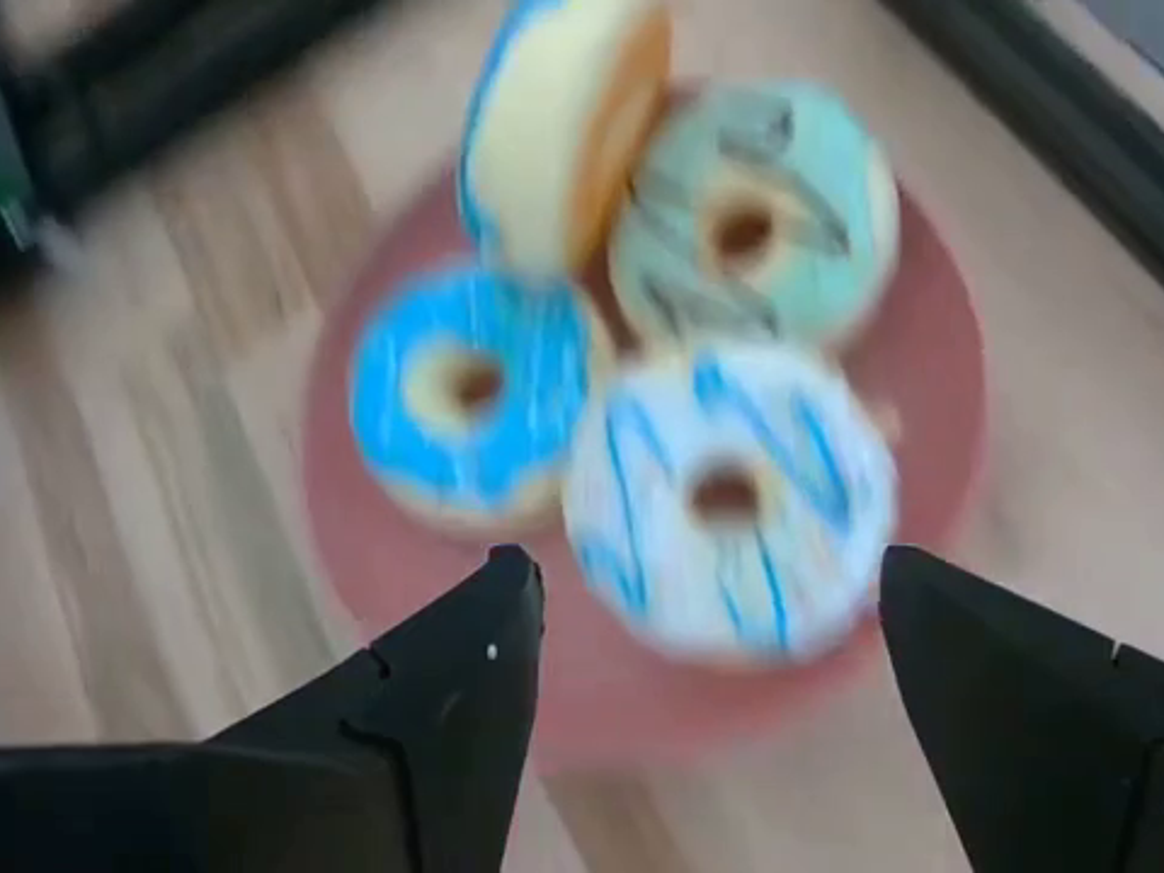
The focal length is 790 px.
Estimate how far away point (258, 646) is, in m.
0.256
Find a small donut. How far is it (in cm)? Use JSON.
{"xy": [573, 81], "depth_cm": 18.7}
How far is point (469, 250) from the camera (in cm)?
25.0
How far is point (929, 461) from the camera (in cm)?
20.5
